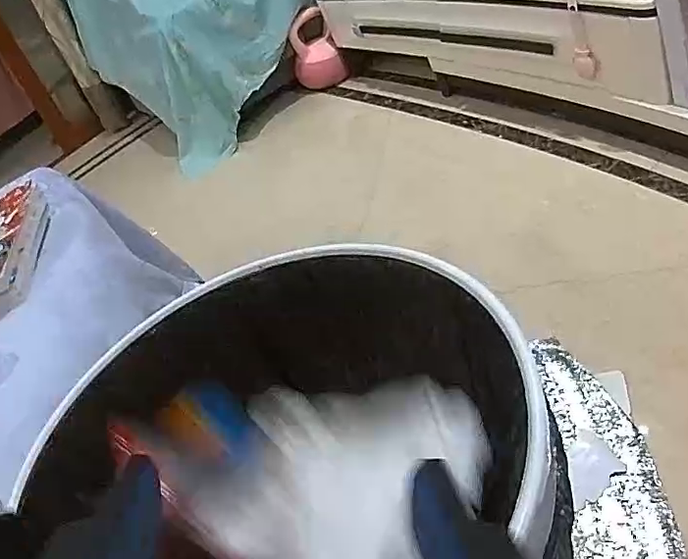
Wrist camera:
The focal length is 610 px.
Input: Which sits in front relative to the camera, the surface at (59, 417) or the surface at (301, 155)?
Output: It looks like the surface at (59, 417) is nearer.
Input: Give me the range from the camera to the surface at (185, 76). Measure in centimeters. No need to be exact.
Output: It's 165 cm away.
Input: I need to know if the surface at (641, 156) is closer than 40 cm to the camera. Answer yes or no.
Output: No
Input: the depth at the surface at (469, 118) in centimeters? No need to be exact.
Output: I'd estimate 138 cm.
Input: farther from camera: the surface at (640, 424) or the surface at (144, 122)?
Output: The surface at (144, 122) lies farther out.
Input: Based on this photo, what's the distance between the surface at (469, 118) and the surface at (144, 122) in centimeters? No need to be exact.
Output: 153 cm or so.
